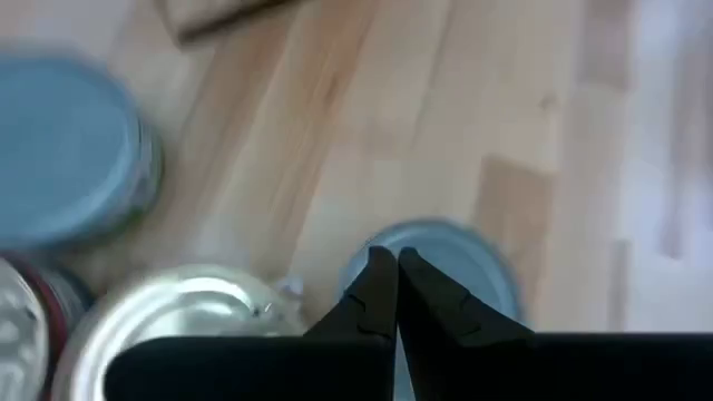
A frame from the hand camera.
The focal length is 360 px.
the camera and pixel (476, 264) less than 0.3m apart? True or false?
True
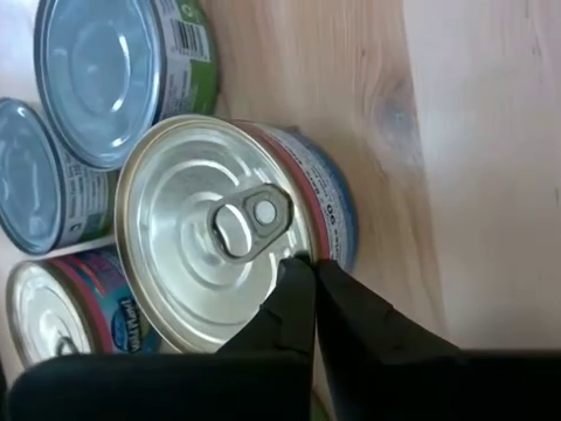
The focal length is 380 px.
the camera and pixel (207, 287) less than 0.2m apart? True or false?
True
